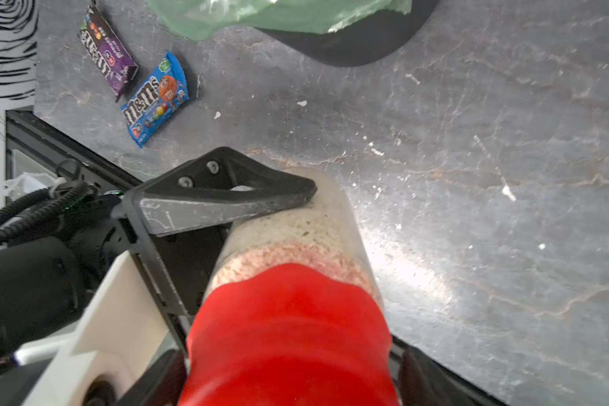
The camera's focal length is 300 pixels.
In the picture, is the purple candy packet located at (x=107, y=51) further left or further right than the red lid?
Left
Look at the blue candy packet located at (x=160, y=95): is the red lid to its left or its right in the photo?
Right
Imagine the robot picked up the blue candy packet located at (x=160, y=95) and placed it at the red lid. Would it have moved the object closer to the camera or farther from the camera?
Closer
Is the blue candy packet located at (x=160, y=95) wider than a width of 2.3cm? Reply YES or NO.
YES
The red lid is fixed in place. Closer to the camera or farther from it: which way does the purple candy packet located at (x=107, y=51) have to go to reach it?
Closer
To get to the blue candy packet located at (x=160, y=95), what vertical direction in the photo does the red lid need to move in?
Up
